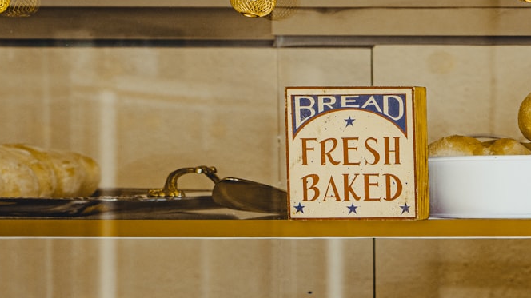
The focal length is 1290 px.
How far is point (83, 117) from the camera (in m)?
1.838
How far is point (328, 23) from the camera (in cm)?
179.6
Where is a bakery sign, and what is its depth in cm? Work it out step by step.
Position in the image: (357, 152)
Edge pixels: (287, 140), (425, 164)
Apparent size = √((425 - 287)² + (164 - 140)²) = 140 px
Actual size ≈ 16.1 cm
Depth = focal length × actual size / apparent size = 1290 × 16.1 / 140 = 148.4 cm
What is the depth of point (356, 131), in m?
1.477
